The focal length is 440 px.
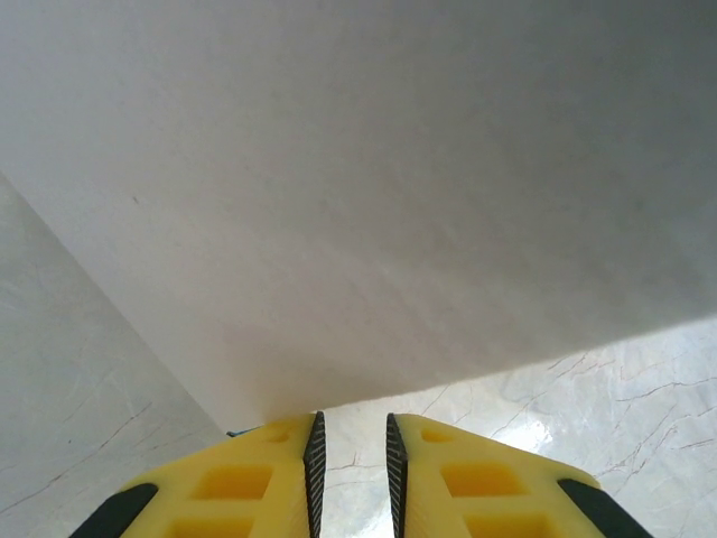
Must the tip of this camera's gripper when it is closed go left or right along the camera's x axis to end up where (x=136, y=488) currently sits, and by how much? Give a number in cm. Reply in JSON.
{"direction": "left", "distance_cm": 3.1}

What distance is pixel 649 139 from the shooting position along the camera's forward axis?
179 mm

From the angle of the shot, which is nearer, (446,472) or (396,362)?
(446,472)

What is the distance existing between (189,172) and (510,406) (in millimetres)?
129

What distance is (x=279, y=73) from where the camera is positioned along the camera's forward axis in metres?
0.143

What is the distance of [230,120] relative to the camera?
137 millimetres

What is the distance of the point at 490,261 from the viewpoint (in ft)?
0.506

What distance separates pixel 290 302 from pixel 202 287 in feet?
0.087

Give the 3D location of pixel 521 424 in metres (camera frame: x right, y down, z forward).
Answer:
(0.058, 0.053, 0.150)

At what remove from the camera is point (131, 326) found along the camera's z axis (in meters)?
0.124

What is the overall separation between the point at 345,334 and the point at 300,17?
0.349 ft

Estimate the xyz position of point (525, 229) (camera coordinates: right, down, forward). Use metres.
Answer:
(0.063, -0.015, 0.159)

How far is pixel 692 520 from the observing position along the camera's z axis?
163 mm

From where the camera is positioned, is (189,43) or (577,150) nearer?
(189,43)

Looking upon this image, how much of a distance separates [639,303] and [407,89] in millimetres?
120

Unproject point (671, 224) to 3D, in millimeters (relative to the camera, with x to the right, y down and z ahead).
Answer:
(130, -18, 176)

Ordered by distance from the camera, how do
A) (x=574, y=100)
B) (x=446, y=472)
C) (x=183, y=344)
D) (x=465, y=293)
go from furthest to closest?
(x=574, y=100), (x=465, y=293), (x=183, y=344), (x=446, y=472)

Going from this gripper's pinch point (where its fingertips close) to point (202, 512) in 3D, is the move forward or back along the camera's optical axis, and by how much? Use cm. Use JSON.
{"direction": "back", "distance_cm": 3.6}

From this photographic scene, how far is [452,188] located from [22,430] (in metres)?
0.146

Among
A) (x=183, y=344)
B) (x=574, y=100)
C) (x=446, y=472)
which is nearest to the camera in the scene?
(x=446, y=472)

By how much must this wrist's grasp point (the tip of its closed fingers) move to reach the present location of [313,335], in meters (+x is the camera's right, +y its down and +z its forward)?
(-0.013, -0.015, 0.043)

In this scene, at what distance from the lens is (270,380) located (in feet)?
0.431

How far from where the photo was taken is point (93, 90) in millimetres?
128

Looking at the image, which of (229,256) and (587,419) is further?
(587,419)

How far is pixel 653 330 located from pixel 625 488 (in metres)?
0.059

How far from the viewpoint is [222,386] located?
5.03 inches

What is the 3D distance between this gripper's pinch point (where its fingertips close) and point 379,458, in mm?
50
